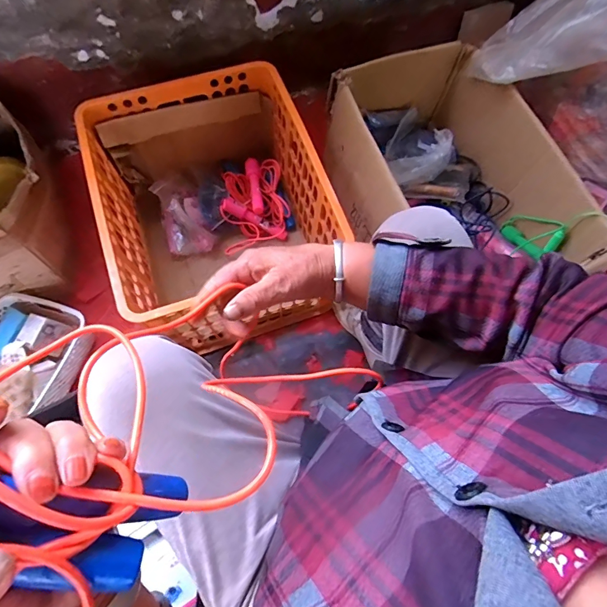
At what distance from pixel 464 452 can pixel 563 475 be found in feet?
0.18

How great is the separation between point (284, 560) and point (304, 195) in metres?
0.72

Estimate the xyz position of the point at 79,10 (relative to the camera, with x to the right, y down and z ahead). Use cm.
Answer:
(-44.5, -58.2, 78.9)

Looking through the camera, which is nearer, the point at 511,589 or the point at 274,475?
the point at 511,589

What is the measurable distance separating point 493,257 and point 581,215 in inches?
18.77

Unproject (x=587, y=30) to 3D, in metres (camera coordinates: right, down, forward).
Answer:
(0.470, -0.453, 0.659)

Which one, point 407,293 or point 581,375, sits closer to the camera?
point 581,375

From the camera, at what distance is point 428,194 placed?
2.951 feet

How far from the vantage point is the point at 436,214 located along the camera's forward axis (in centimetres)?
48.6

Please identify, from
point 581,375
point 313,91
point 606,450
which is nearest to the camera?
point 606,450

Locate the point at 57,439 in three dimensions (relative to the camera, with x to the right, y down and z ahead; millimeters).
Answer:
(-117, 65, 190)

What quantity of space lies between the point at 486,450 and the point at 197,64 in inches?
42.66

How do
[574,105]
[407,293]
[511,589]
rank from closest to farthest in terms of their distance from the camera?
[511,589] → [407,293] → [574,105]

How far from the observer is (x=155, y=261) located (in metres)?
0.96

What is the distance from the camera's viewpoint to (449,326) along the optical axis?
1.213 ft

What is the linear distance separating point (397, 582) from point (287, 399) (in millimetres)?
666

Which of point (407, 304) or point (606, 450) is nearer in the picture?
point (606, 450)

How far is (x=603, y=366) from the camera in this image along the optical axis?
238mm

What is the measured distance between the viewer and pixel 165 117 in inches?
33.21

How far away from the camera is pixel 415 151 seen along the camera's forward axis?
0.95m

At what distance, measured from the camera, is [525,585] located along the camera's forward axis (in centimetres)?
15.2

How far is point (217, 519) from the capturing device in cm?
38.2

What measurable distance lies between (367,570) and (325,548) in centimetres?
3.2
